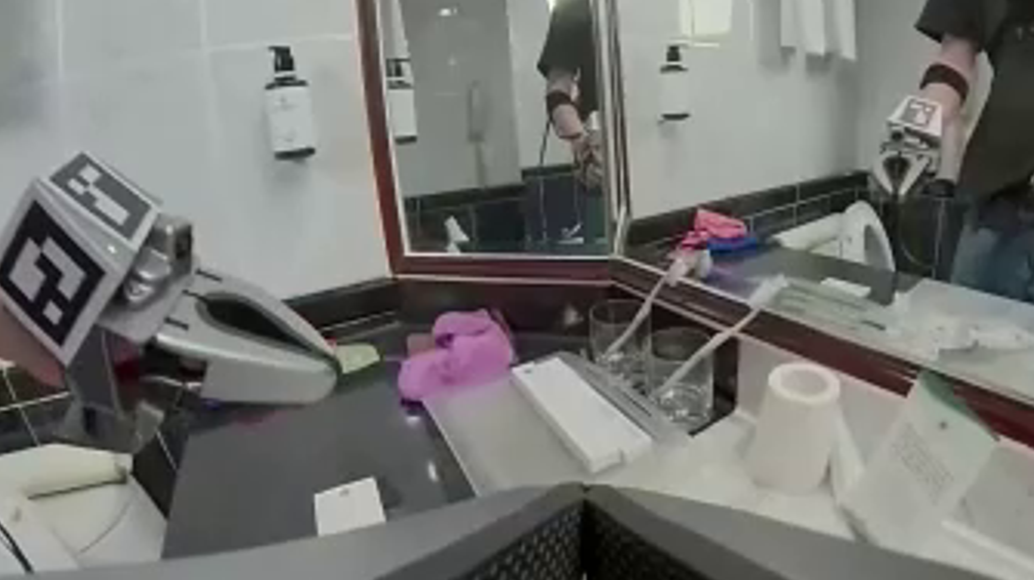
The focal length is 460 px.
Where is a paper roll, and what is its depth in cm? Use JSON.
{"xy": [800, 421], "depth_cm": 35.7}
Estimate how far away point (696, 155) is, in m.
1.13
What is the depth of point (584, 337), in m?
0.71
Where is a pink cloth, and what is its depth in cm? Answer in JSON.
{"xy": [470, 343], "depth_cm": 63.3}
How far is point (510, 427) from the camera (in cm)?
43.9
